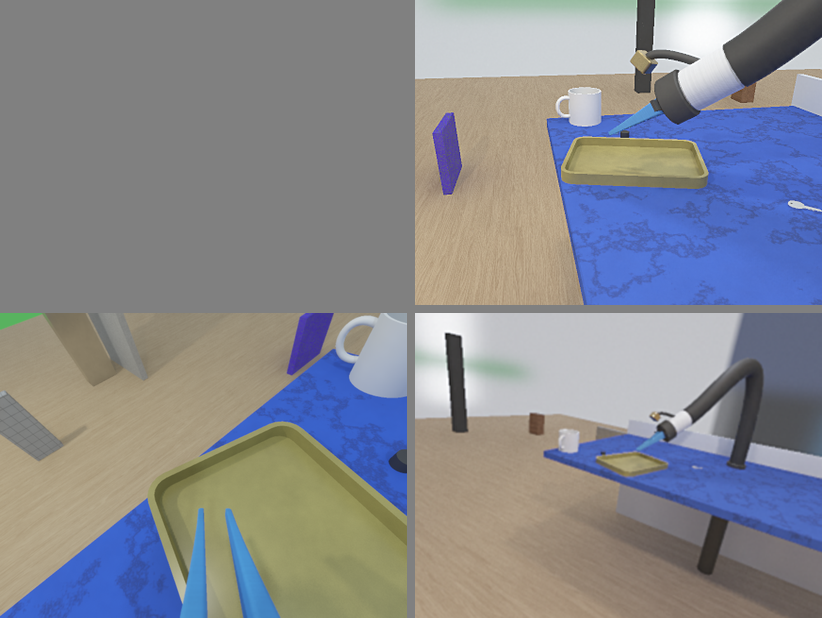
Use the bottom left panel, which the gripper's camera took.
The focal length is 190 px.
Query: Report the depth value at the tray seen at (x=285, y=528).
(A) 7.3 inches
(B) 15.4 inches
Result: (A)
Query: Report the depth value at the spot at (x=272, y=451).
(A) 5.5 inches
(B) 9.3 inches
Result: (B)
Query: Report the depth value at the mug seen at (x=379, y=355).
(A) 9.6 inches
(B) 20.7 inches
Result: (A)
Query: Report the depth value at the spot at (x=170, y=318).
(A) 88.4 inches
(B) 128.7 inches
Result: (A)
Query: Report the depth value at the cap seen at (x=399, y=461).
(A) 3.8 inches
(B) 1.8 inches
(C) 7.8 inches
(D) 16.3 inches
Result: (C)
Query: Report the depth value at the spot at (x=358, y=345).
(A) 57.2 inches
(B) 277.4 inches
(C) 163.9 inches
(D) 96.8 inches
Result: (A)
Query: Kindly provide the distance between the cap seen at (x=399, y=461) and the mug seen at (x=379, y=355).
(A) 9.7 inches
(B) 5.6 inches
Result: (B)
